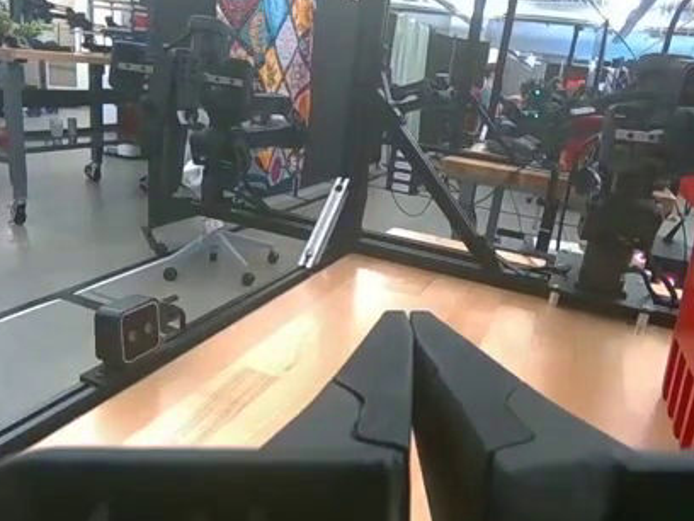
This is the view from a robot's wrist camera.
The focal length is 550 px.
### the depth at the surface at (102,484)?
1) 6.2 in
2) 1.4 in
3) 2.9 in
2

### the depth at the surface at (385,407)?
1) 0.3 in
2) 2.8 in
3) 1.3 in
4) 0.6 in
2

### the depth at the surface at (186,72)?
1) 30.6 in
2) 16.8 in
1

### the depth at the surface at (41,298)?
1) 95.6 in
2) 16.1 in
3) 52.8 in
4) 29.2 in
1

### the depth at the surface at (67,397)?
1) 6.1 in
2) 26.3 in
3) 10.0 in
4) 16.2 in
4

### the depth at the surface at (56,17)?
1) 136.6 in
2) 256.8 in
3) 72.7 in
1

